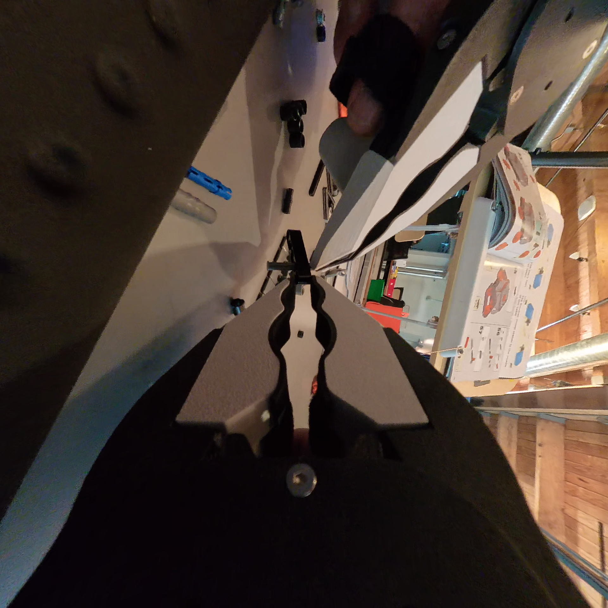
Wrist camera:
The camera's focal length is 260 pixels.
(1) How much larger is the depth of point [574, 276] than that of point [5, 516], in inches? Roughly is fine. Just the number.
Solution: 149
(2) How much larger is the depth of point [505, 237] than that of point [202, 356], in inches? Roughly is fine. Just the number.
Solution: 9
(3) How much larger is the depth of point [562, 427] than that of point [399, 402], in inches? Roughly is fine. Just the number.
Solution: 138
(4) I want to know how far point [465, 14] is from the camera. (Unit: inches) Roughly is fine. Just the number.
Solution: 3
(5) Measure how far point [562, 427] and point [465, 14] are from each other. (Unit: inches) Roughly is fine. Just the number.
Solution: 209
